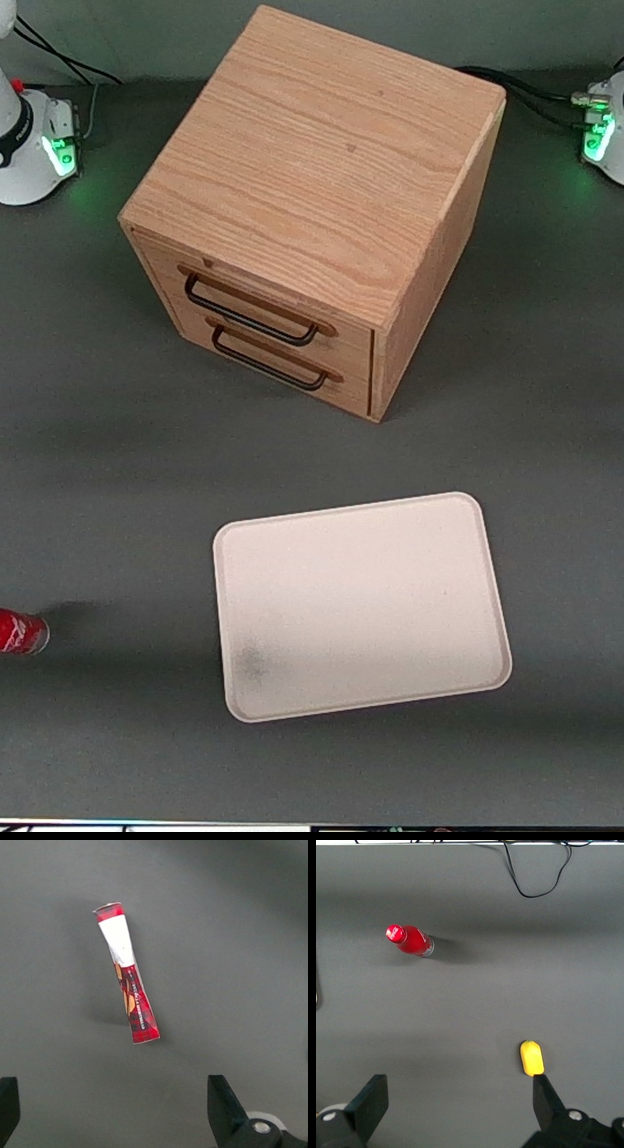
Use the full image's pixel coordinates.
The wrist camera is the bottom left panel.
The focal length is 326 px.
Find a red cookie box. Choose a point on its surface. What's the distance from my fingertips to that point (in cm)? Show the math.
Where the fingertips would meet: pixel (110, 1078), depth ≈ 16.3 cm
Red cookie box: pixel (128, 975), depth ≈ 47.7 cm
Forward = object depth - fingertip depth = 47.7 - 16.3 = 31.4 cm
Right of the fingertips ≈ 0.3 cm
Down from the fingertips ≈ -5.2 cm
Straight-line distance = √(forward² + right² + down²) = √(31.4² + 0.3² + (-5.2)²) = 31.8 cm
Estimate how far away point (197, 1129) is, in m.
0.622
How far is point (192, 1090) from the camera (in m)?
0.612
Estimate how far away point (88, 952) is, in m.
0.580
